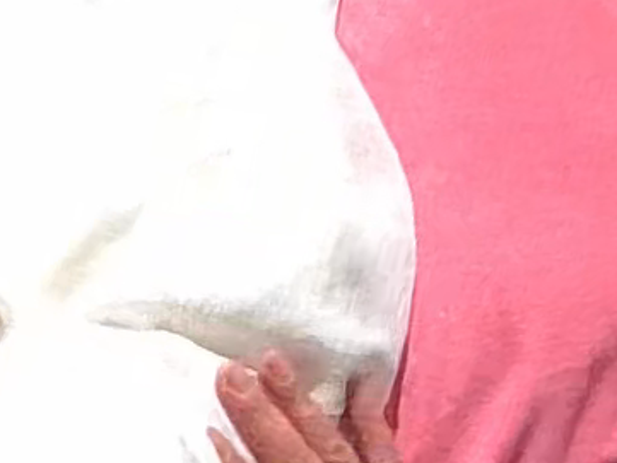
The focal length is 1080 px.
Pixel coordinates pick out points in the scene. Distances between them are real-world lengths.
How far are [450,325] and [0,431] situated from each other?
0.232 metres

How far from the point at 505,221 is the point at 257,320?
14.8cm

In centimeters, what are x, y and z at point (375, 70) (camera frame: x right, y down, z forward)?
(3.5, -8.6, 60.2)

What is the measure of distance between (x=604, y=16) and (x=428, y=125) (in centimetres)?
13.9

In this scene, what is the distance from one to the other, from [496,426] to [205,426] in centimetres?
15.8

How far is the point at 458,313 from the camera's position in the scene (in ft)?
1.728

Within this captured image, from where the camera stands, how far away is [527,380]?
20.45 inches

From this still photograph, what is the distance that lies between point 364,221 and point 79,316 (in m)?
0.143

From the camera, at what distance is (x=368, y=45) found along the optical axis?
2.009 feet

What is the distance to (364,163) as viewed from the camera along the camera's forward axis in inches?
21.83

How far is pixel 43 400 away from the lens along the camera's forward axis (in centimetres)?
40.1

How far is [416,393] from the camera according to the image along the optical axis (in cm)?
51.5

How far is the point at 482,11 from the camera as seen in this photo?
0.632 m

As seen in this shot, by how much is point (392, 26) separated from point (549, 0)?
95mm

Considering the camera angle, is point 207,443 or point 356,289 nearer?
point 207,443

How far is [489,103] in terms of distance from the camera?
58.9cm

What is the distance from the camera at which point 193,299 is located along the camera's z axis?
46.3 centimetres

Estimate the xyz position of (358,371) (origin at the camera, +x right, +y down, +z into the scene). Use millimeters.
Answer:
(21, 62, 479)

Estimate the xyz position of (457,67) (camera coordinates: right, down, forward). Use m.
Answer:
(0.078, -0.087, 0.604)
